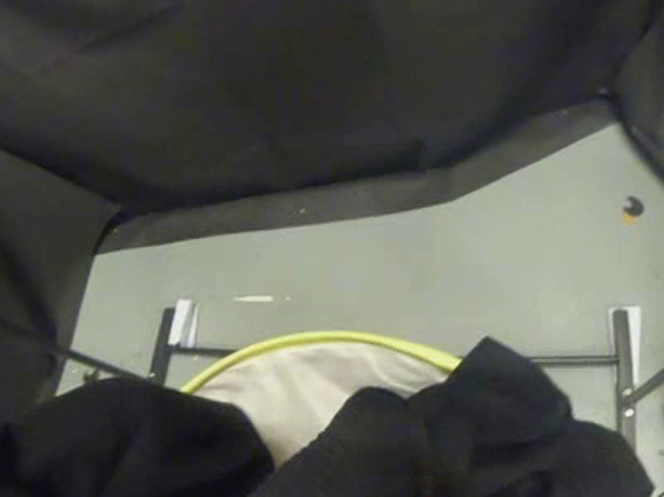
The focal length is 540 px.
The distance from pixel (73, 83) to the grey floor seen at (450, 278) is 79.3 centimeters.
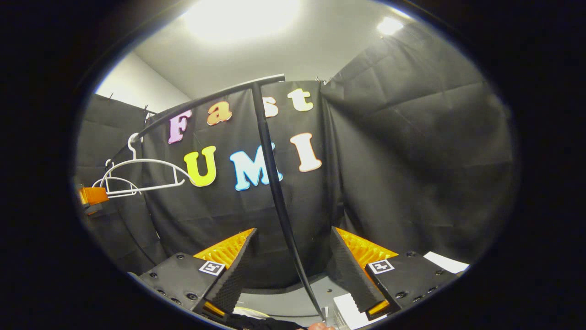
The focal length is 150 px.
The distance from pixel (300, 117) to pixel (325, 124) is 20.2 centimeters.
